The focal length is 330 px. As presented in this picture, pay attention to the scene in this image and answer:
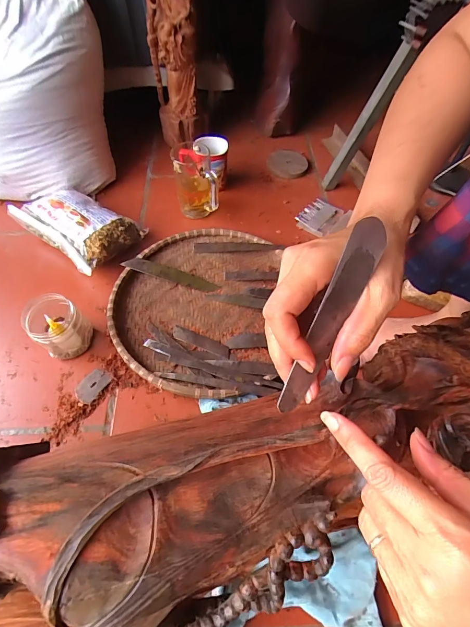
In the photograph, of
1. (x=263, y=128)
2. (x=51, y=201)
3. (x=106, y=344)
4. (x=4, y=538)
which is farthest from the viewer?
(x=263, y=128)

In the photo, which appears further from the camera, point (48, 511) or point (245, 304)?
point (245, 304)

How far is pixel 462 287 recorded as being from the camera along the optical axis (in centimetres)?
38.2

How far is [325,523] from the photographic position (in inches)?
8.30

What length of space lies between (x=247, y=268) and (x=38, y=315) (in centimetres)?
36.6

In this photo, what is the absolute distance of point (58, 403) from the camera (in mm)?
483

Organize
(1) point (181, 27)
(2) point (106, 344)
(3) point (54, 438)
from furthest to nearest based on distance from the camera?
(1) point (181, 27) > (2) point (106, 344) > (3) point (54, 438)

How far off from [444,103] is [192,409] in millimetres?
443

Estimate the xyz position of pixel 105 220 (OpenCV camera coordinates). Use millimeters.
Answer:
(-240, -173, 611)

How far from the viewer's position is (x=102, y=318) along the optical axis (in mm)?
566

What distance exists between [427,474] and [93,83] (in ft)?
2.832

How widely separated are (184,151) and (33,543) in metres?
0.724

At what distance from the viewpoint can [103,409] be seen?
0.480m

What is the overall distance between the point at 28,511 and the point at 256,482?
0.463 ft

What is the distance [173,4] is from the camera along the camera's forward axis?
2.204 feet

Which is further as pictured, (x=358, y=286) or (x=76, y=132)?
(x=76, y=132)

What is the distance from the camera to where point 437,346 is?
0.311 metres

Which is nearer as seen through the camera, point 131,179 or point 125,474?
point 125,474

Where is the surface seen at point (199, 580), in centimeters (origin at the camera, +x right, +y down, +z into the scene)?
(-2.2, 16.9, 20.7)

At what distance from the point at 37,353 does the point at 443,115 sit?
0.589m

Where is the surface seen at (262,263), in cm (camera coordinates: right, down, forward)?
(5.2, -9.6, 63.6)

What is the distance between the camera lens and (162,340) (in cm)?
53.2

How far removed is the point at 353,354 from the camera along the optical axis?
202 millimetres
